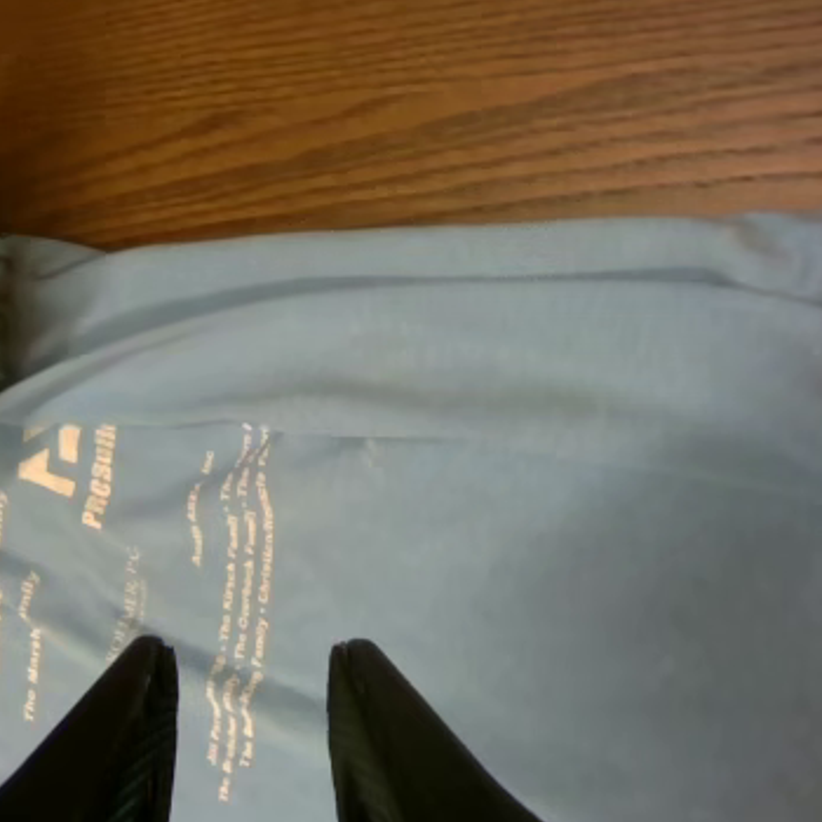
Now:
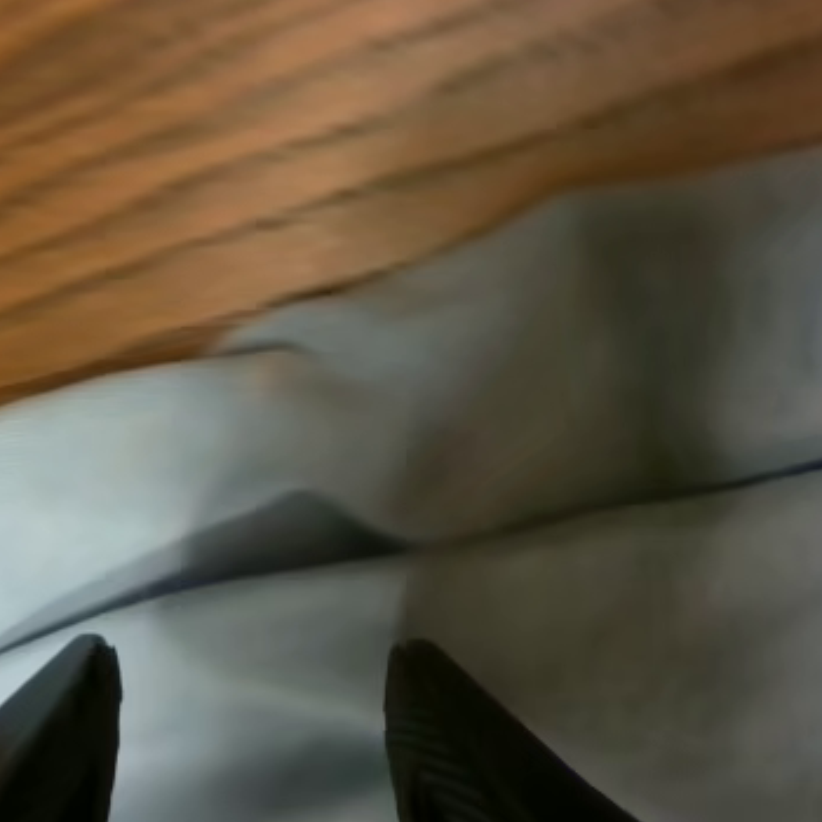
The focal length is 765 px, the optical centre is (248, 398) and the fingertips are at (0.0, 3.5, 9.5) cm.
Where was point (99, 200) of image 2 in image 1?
[616, 157]
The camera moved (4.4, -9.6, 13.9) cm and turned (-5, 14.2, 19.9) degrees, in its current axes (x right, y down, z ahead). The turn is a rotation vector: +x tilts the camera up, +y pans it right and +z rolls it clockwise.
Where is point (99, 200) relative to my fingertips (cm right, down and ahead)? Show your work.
In image 1: (616, 157)
Lens distortion: small
With the camera's turn undone = (616, 157) rotated by (5, -14.2, -19.9) degrees = (307, 25)
Shift in x = 307 - 99 = 208 px
Pixels from centre = 307 - 248 = 59 px
Depth = (focal length · move right - pixels from centre · move ahead) / shift = (765 · 4.4 - 59 · 13.9) / 208 = (3366 - 820.1) / 208 = 2545.9 / 208 = 12.2 cm
Right of the camera = (x - centre x) · depth / focal length = (99 - 248) · 12.2 / 765 = -2.4 cm
Down from the camera = (y - centre y) · depth / focal length = (200 - 398) · 12.2 / 765 = -3.2 cm
From the fingertips = (right, down, depth) - fingertips = (-2.4, -3.2, 12.2) - (0.0, 3.5, 9.5) = (-2.4, -6.7, 2.7) cm
If I closed now, would that point be between the fingertips? no
